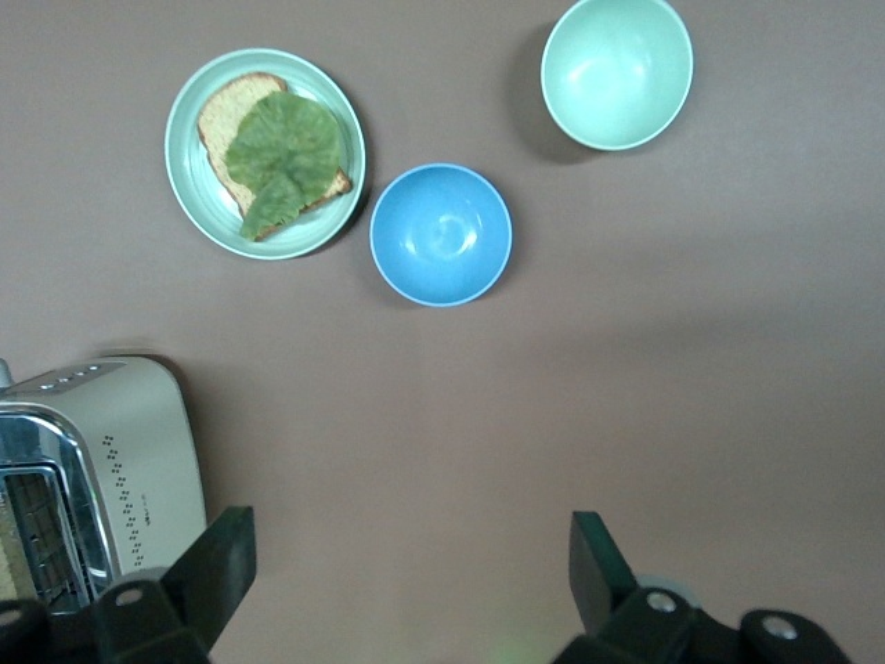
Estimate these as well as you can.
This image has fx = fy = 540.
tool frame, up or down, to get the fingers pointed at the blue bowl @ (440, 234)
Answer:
up
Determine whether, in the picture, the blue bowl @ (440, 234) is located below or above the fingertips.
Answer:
above
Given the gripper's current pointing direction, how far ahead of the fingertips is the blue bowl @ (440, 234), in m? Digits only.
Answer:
0.400
